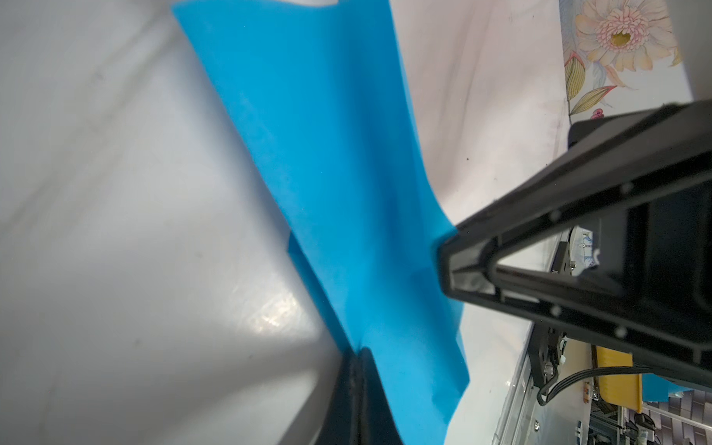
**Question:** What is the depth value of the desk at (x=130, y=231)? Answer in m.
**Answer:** About 0.054 m

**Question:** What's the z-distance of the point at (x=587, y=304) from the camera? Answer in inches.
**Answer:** About 2.8 in

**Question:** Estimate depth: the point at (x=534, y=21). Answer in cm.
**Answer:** About 28.5 cm

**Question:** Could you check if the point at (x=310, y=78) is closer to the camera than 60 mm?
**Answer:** No

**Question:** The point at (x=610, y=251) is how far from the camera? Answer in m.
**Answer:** About 0.086 m

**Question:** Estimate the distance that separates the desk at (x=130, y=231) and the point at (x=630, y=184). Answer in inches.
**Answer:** About 4.5 in

